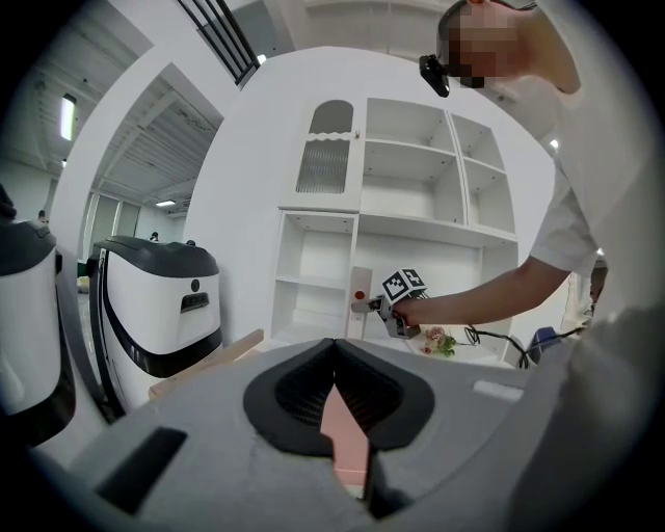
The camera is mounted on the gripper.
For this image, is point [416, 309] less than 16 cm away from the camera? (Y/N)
N
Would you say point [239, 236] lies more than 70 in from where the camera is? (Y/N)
N
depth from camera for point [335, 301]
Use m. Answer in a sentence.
The depth of point [335, 301] is 0.760 m.
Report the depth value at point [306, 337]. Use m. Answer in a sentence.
The z-distance from the camera to point [306, 337] is 0.621 m.
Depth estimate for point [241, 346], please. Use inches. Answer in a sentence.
The z-distance from the camera to point [241, 346] is 22.6 in.
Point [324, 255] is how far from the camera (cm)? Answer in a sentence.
Looking through the camera, point [324, 255] is about 78.6 cm away.
